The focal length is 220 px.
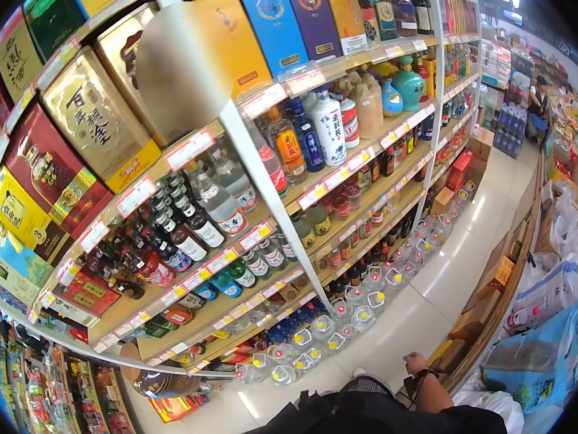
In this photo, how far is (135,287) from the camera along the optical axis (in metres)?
0.519

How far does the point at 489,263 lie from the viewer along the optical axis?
1.159 meters

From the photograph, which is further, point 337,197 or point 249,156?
point 337,197

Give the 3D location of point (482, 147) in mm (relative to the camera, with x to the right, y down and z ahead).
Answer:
(1567, -564, 1212)

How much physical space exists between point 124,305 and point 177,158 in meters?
0.550

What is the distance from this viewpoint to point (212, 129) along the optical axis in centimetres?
35.7

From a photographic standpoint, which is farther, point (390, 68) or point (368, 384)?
point (390, 68)

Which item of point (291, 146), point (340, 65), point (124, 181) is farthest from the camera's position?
point (291, 146)

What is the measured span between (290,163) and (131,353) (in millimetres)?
1256

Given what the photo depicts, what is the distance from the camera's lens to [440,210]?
141.2 cm

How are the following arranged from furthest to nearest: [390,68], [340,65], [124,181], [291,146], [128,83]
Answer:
[390,68], [291,146], [340,65], [124,181], [128,83]

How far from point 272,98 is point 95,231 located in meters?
0.441

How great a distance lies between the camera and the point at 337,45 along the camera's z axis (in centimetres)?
39.6

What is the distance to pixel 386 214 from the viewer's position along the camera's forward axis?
3.641 feet

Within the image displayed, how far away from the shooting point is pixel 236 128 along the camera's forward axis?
0.372m

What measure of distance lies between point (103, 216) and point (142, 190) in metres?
0.104

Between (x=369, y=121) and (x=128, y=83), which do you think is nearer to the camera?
(x=128, y=83)

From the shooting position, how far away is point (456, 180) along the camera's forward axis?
133.0 cm

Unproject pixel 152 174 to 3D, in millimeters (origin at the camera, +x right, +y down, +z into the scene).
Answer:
(-246, -78, 341)

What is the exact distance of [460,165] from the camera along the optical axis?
128.6cm

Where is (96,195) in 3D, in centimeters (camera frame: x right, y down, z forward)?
(-36.2, -4.2, 29.9)

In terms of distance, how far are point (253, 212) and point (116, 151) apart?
0.388 metres

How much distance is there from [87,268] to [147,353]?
496 millimetres
